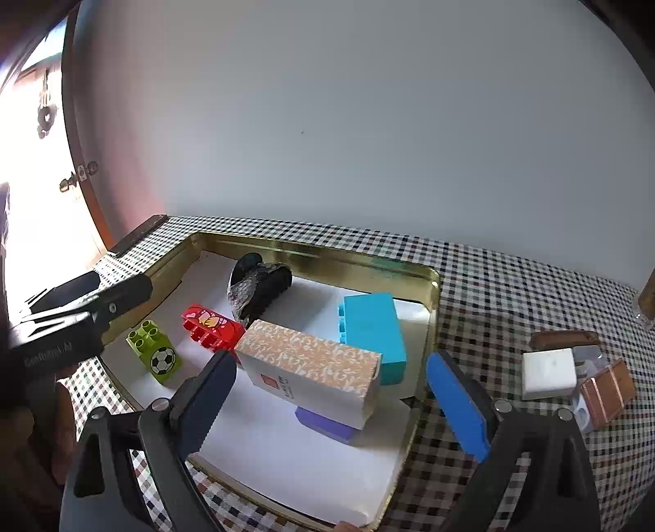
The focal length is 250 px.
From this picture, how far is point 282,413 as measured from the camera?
0.492ft

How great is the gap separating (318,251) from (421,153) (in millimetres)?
177

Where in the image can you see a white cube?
(547, 371)

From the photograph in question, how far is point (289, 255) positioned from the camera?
247 mm

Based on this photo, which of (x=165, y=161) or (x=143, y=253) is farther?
(x=165, y=161)

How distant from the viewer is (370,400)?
0.109 meters

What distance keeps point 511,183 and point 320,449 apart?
0.333m

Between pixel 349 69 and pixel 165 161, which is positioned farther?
pixel 165 161

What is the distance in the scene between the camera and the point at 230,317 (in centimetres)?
22.0

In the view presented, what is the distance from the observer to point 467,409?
0.067 metres

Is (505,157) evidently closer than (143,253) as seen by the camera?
Yes

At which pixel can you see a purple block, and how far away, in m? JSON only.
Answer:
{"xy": [323, 424], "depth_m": 0.126}

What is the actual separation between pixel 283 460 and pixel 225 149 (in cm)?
43.1

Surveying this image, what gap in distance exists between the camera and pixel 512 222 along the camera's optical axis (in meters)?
0.257

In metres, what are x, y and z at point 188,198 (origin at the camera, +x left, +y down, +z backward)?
(0.303, -0.173, -0.454)

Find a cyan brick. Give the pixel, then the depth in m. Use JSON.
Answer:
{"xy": [372, 336], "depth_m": 0.156}

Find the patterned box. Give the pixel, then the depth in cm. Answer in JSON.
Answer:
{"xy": [311, 371], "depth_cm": 11.0}

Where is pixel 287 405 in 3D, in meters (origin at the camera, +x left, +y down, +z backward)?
(0.029, 0.086, -0.154)

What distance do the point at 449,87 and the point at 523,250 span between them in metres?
0.230

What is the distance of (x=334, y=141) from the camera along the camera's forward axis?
293 mm

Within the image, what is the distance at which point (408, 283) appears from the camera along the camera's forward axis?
0.681 feet
